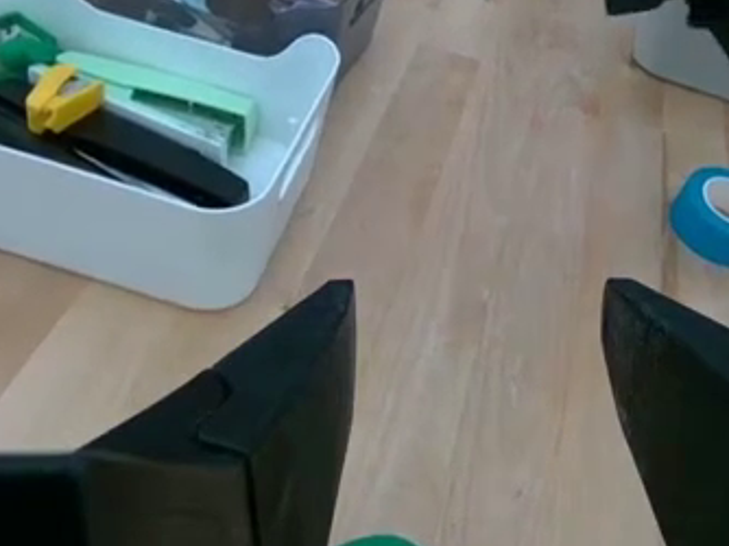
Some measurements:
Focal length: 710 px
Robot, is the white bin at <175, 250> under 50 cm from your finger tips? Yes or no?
Yes

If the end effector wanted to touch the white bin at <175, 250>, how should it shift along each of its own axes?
Left: 11.1 cm, down: 7.5 cm and forward: 17.4 cm

